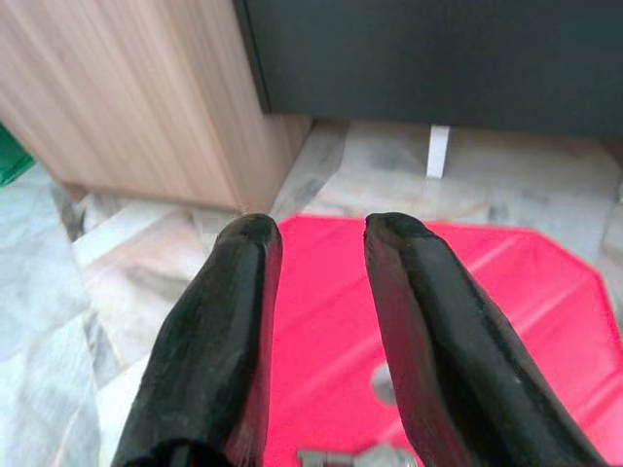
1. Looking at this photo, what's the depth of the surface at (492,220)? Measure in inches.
About 33.4 inches
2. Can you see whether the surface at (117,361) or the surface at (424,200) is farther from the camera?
The surface at (424,200)
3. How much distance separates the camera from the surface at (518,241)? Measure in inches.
About 11.4 inches
